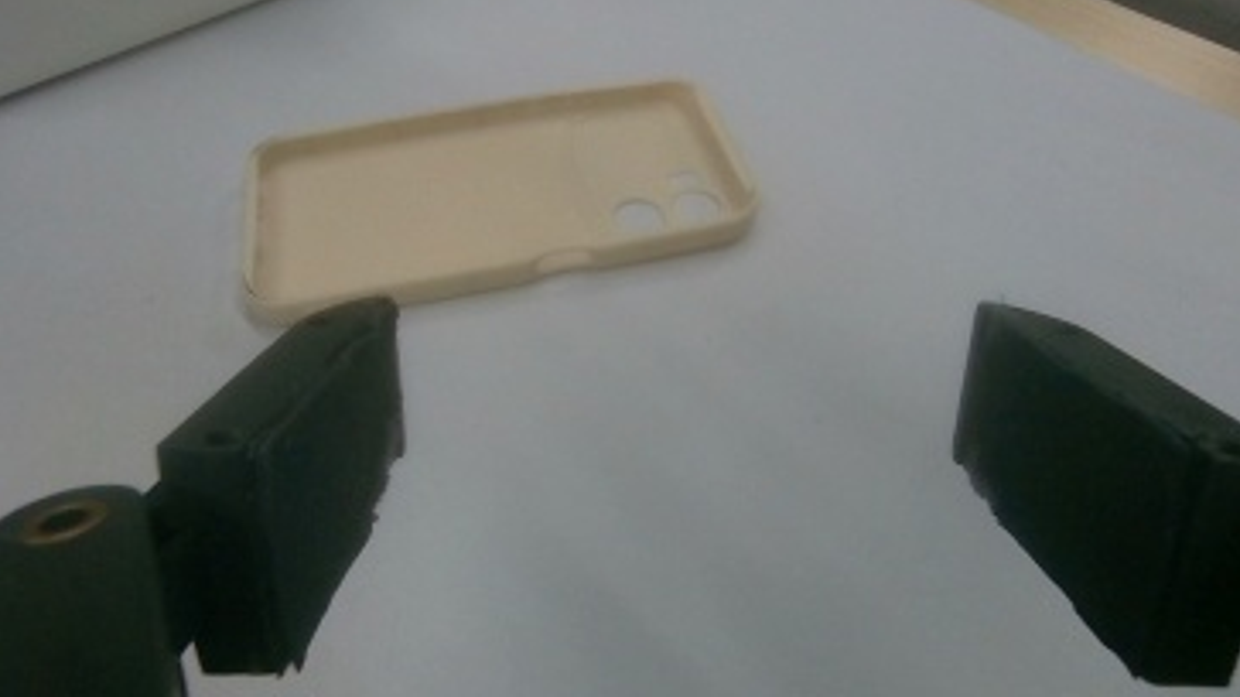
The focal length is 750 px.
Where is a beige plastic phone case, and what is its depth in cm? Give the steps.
Location: (421, 210)
Endpoints: (247, 237), (736, 156)
Apparent span = sqrt((736 - 247)^2 + (237 - 156)^2) = 496 px
Actual span: about 17.1 cm
Depth = focal length * actual span / apparent span = 750 * 17.1 / 496 = 25.9 cm
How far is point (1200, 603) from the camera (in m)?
0.067
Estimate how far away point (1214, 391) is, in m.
0.215
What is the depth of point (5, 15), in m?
0.270
